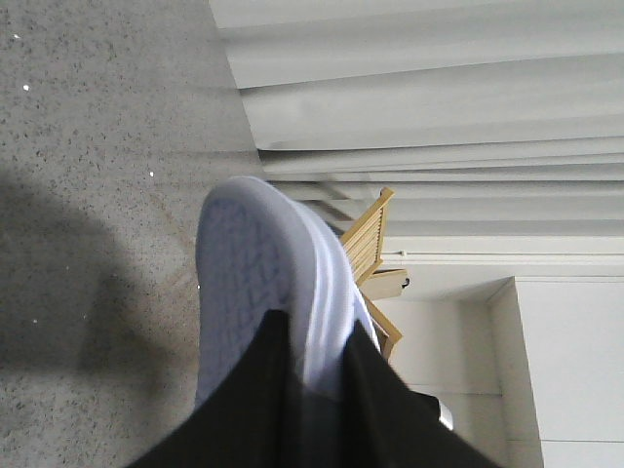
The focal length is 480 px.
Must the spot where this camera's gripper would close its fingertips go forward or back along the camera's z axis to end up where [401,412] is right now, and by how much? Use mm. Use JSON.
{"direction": "back", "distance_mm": 41}

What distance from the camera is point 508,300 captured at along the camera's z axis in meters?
1.67

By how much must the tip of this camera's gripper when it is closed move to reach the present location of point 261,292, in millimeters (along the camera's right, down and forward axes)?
(-14, -11, 22)

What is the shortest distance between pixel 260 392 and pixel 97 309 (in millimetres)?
317

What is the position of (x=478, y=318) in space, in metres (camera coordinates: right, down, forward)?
(0.650, 0.407, 1.895)

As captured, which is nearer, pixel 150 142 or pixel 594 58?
pixel 150 142

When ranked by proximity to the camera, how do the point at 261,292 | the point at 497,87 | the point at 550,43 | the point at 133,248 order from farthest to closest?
1. the point at 497,87
2. the point at 550,43
3. the point at 133,248
4. the point at 261,292

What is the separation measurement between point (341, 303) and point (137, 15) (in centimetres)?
40.6

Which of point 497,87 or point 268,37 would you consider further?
point 497,87

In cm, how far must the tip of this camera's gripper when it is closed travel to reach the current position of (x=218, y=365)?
6.9

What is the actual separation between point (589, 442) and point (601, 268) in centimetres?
50.6

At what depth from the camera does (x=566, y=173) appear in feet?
3.41

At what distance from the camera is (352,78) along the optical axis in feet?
2.63

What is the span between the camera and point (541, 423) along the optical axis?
144.2 cm

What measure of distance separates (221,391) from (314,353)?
2.0 centimetres

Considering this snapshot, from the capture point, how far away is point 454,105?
82.7 cm

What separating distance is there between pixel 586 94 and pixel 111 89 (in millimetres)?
733

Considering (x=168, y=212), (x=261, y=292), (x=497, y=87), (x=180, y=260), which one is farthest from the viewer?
(x=497, y=87)

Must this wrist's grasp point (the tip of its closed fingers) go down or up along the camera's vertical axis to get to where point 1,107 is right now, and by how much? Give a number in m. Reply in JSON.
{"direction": "up", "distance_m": 0.090}

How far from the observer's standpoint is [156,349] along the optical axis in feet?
1.52

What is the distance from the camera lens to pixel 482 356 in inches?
72.66

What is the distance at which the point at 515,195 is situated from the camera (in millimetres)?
1128

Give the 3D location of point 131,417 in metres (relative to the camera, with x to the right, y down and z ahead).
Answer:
(-0.154, 0.173, 0.412)

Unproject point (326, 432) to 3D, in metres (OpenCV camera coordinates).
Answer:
(0.002, 0.040, 0.088)

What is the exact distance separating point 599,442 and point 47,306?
159.5cm

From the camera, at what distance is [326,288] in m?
0.10

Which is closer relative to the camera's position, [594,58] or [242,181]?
[242,181]
